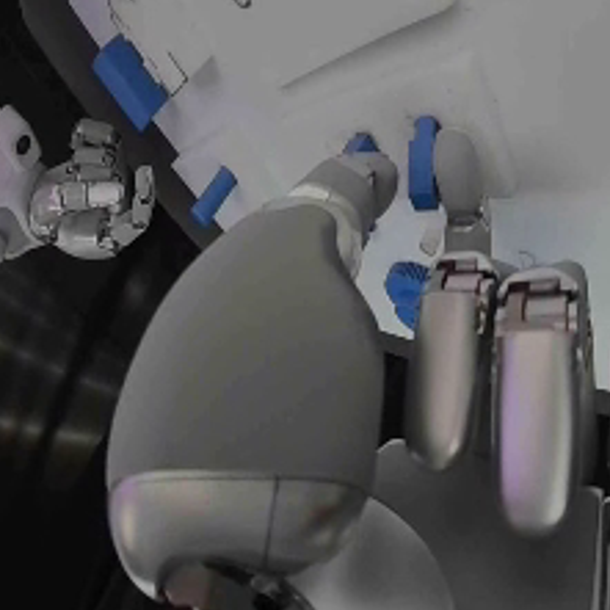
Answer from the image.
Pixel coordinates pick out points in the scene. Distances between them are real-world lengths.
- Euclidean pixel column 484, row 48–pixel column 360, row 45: 0.045 m
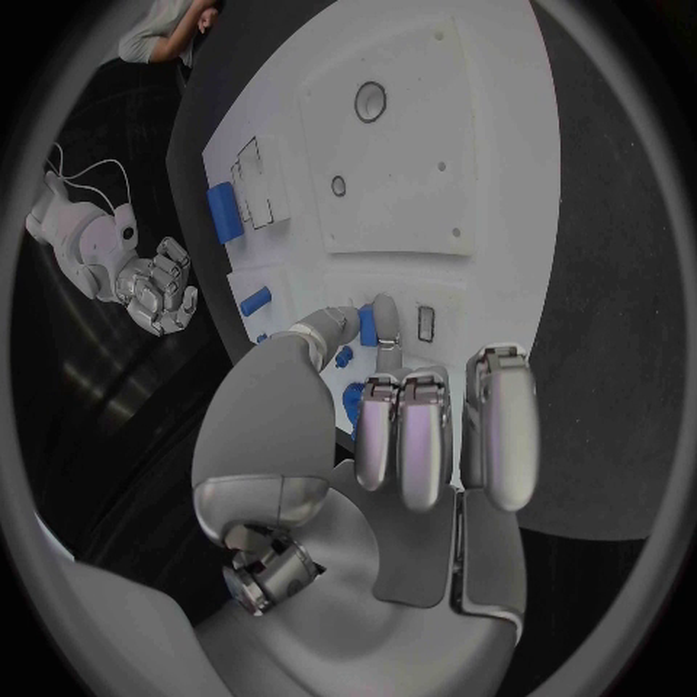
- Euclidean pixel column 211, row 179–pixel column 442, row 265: 0.321 m
